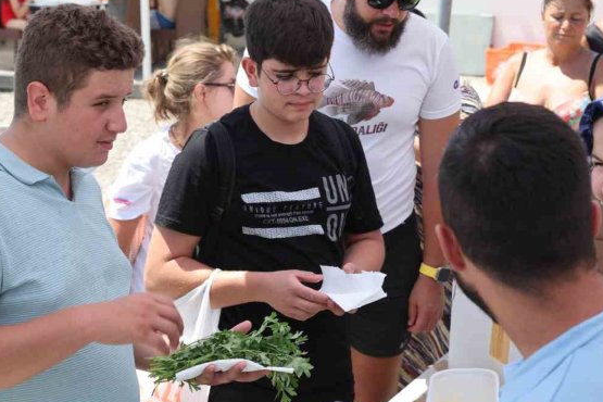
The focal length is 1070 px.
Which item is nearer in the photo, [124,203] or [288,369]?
[288,369]

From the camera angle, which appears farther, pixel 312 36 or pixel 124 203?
pixel 124 203

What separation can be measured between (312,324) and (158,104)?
3.43 ft

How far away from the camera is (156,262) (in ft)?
9.49

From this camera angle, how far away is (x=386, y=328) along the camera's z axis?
12.3 feet

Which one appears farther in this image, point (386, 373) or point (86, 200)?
point (386, 373)

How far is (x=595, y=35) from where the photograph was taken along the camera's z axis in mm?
5945

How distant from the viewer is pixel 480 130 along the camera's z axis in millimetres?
1481

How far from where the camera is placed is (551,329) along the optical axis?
142 centimetres

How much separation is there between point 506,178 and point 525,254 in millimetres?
103

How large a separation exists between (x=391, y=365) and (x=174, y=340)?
5.96 feet

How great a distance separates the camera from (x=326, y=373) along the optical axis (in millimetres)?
2995

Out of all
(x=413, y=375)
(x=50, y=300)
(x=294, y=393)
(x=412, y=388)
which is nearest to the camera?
(x=50, y=300)

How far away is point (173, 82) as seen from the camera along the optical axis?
353 cm

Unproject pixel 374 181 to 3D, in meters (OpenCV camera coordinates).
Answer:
(0.25, -0.06, 3.65)

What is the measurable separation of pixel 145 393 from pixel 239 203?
0.67m

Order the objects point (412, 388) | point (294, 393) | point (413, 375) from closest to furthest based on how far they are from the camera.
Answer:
point (294, 393)
point (412, 388)
point (413, 375)

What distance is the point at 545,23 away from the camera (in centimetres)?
549

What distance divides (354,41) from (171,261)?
3.66ft

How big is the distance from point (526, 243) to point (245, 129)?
1.56 m

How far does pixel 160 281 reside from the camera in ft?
9.49

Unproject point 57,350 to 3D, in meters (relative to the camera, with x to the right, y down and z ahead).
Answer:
(-0.47, 0.28, 2.02)

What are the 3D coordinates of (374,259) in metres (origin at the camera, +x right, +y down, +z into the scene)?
(0.21, 0.17, 3.05)
